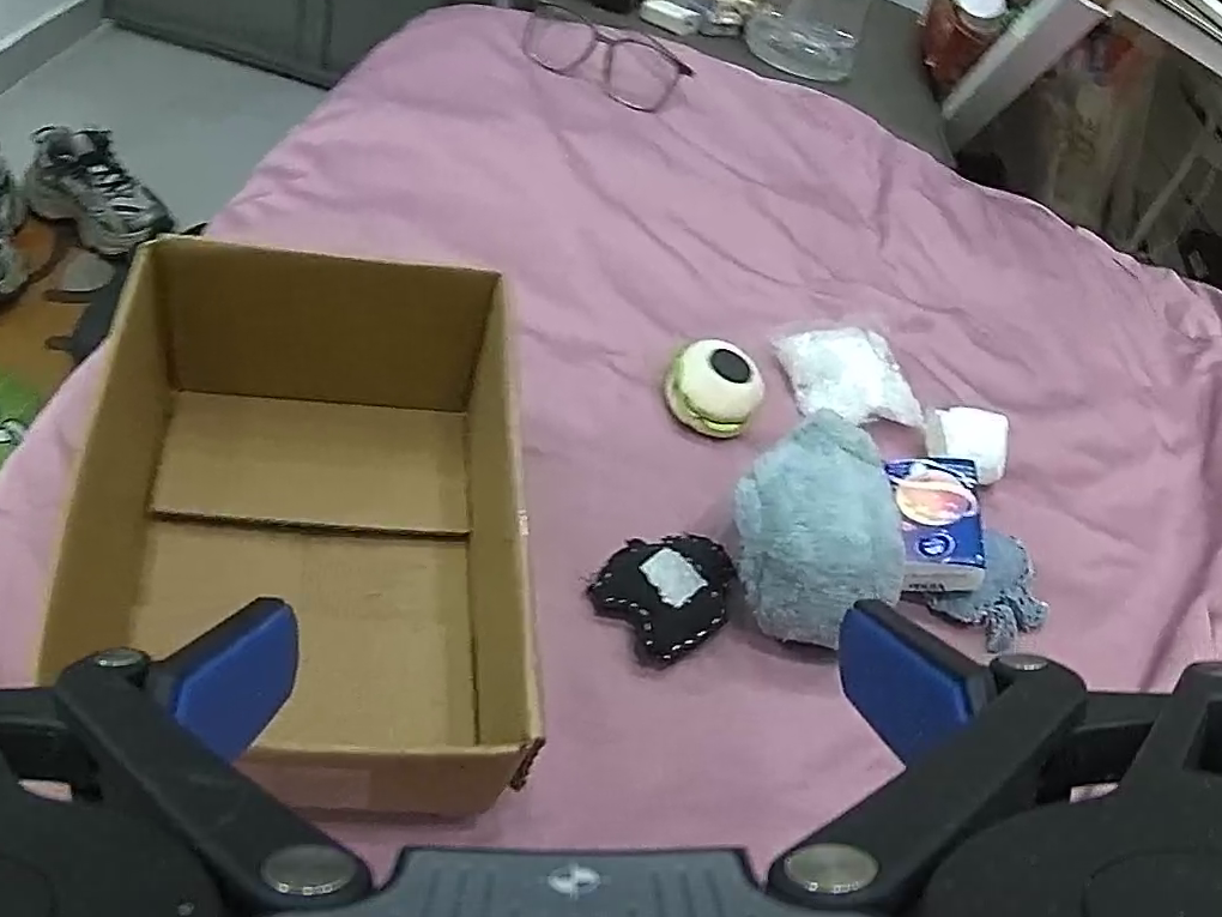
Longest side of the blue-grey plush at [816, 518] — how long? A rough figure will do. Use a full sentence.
Physically, the blue-grey plush at [816, 518] is about 98 millimetres in length.

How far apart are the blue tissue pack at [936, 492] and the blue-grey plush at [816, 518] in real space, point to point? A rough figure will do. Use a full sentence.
The direct distance between the blue tissue pack at [936, 492] and the blue-grey plush at [816, 518] works out to 110 millimetres.

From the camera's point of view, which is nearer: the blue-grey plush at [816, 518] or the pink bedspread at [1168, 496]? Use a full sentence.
Of the blue-grey plush at [816, 518] and the pink bedspread, the lower depth value goes to the blue-grey plush.

